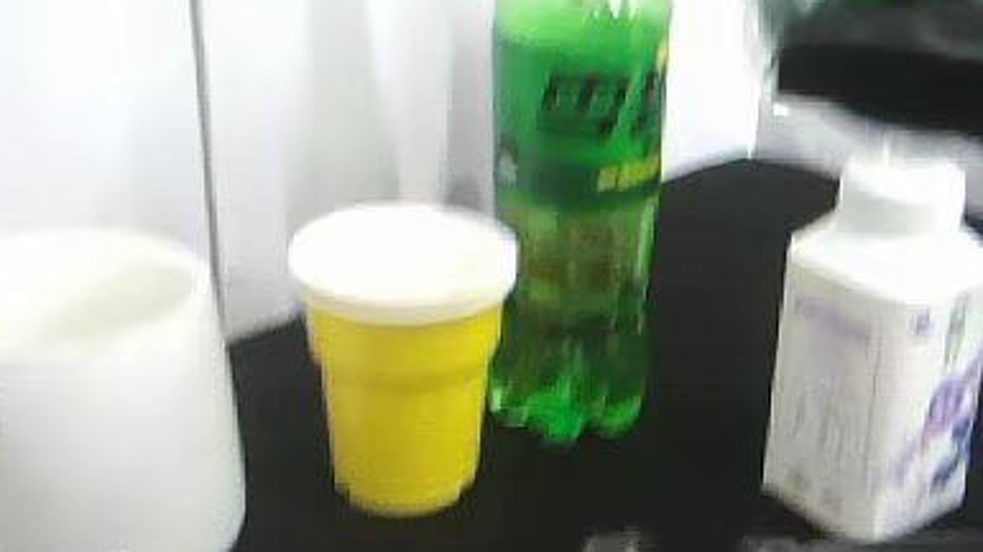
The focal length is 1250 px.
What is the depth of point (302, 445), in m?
0.448
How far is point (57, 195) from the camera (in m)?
0.448
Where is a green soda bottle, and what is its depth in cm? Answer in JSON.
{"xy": [580, 103], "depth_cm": 40.6}
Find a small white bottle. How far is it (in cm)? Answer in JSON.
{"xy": [882, 361], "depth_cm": 38.8}
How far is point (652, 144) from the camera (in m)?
0.430
